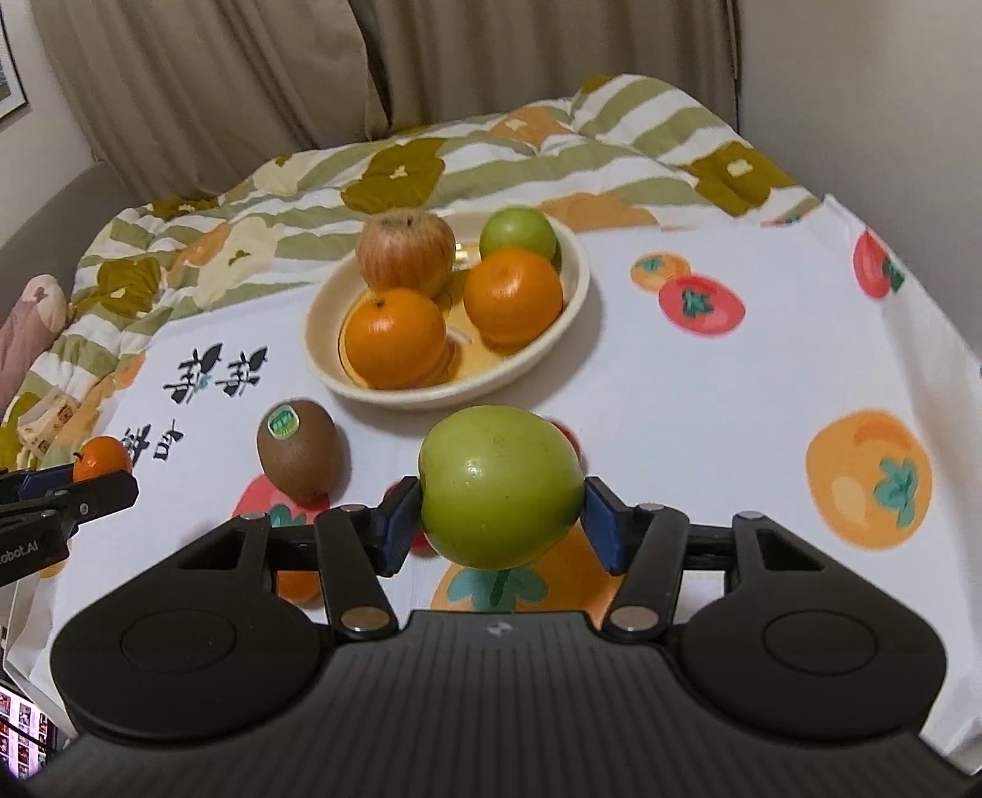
Is the green apple at 501,485's width under 3 in? yes
Measure the straight-line distance from the small green fruit at 517,234 to the red apple at 407,255. 2.9 in
I need the actual distance from the bowl at 571,295 to the green apple at 501,485, not the on-screen one. 7.3 in
